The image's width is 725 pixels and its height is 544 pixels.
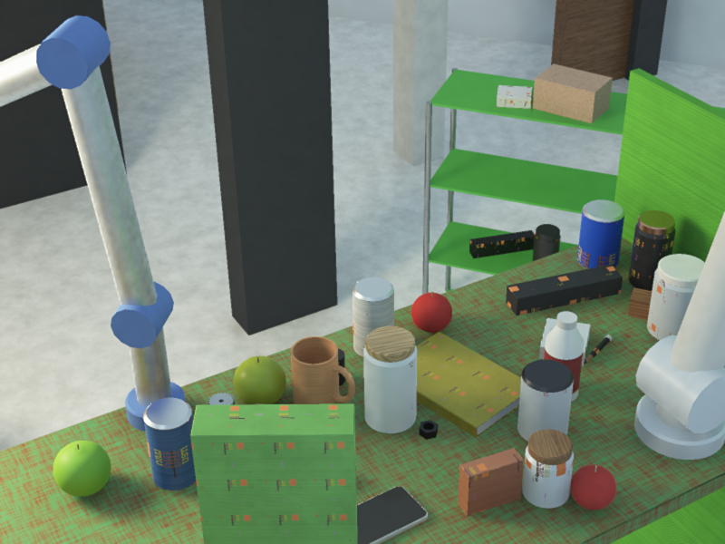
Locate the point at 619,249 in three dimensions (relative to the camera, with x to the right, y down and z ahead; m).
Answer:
(0.458, -0.040, 2.090)

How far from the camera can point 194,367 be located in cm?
335.7

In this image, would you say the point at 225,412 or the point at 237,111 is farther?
the point at 237,111

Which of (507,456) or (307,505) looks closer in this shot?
(307,505)

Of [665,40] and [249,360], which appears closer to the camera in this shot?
[249,360]

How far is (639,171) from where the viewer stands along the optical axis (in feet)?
6.878

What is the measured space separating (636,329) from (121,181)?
2.948 ft

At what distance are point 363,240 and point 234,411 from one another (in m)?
2.580

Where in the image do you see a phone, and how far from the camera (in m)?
(388,516), 1.594 m

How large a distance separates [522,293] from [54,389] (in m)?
1.750

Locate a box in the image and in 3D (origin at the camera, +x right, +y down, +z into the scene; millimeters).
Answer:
(564,289), at (343, 30, 1992)

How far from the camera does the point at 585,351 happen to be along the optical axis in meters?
1.889

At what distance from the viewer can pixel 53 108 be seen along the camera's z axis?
4.035 metres

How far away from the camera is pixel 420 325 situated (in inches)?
75.89

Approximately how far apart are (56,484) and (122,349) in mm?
1789

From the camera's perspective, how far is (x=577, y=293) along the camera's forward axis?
6.582 feet

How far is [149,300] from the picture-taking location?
1651mm

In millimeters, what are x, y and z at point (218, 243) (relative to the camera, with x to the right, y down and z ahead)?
(-479, -95, 3910)

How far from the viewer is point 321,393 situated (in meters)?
1.760
